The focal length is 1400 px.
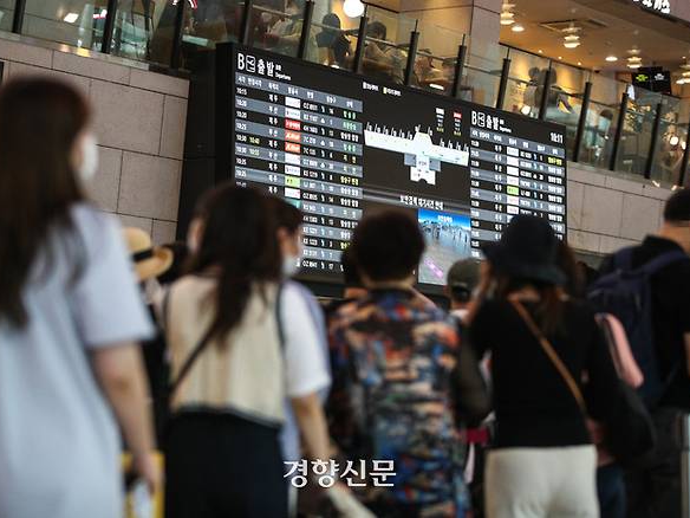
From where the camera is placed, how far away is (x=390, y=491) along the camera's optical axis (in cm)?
422

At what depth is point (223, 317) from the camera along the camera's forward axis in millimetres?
3679

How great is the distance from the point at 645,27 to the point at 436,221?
9589mm

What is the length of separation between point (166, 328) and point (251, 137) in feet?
21.5

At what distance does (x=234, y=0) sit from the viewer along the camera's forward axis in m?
11.1

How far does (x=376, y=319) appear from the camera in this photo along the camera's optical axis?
13.8 feet

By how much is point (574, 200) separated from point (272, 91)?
17.3 ft

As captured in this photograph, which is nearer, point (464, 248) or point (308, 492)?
point (308, 492)

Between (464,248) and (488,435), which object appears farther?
(464,248)

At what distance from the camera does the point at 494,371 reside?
459 centimetres

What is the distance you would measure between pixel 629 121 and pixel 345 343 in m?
11.7

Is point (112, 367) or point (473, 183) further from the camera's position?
point (473, 183)

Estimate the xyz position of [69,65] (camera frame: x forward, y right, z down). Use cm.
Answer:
(1034, -204, -143)

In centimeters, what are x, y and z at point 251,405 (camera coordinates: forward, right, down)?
(369, -25, 39)

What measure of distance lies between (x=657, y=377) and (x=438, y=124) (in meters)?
6.51

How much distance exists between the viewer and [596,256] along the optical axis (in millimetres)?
15212

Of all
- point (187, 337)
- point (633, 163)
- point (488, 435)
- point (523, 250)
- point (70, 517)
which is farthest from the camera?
point (633, 163)

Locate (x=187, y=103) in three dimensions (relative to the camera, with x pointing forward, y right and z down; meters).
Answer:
(11.14, -1.26, -1.24)

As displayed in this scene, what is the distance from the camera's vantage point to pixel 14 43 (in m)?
10.0

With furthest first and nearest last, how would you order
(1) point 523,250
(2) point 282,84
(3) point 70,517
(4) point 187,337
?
(2) point 282,84 > (1) point 523,250 > (4) point 187,337 > (3) point 70,517

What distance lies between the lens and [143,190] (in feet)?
35.5

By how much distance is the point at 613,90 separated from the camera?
49.9 feet

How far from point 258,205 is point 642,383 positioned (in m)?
2.17
